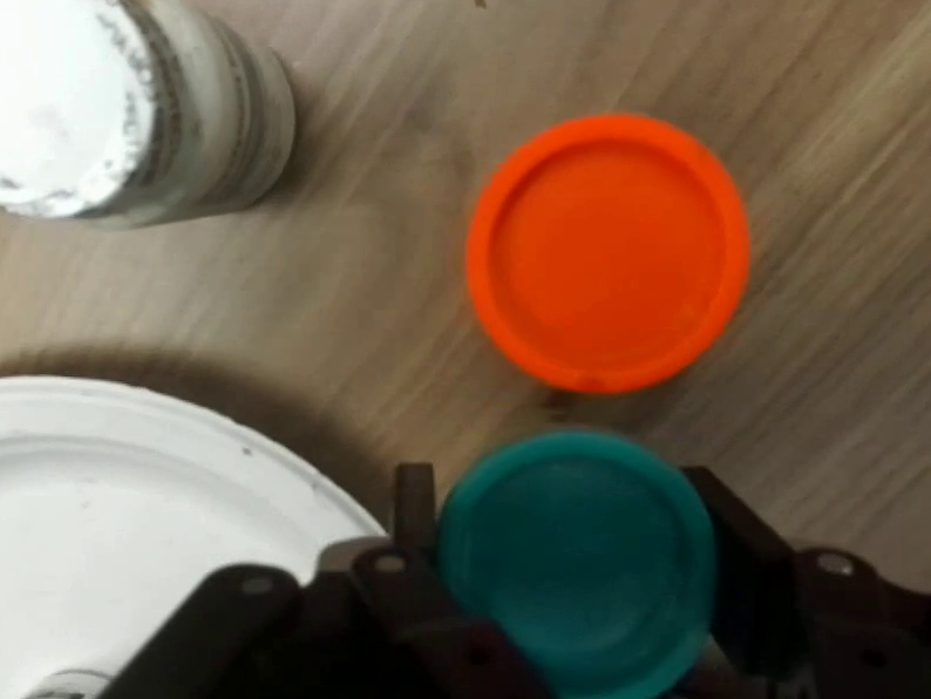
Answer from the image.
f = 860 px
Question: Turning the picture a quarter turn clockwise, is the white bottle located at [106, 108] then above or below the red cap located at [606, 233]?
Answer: above

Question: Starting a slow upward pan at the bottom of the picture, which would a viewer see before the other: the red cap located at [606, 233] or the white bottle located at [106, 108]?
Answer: the red cap

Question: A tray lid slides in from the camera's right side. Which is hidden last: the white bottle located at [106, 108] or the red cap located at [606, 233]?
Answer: the white bottle

